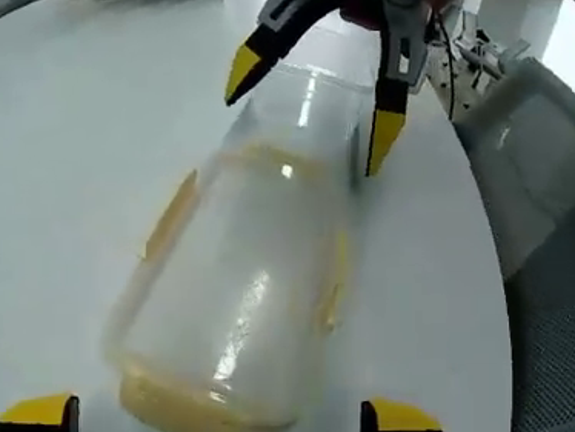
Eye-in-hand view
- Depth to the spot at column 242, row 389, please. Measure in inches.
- It's about 5.6in away.
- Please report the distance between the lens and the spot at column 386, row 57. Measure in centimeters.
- It's 19.8cm away.
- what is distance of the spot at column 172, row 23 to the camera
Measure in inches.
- Approximately 18.7in.
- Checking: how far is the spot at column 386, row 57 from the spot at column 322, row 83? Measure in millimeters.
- approx 195mm
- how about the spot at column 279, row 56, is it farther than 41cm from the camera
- No.
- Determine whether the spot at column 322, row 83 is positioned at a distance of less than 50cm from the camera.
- Yes.
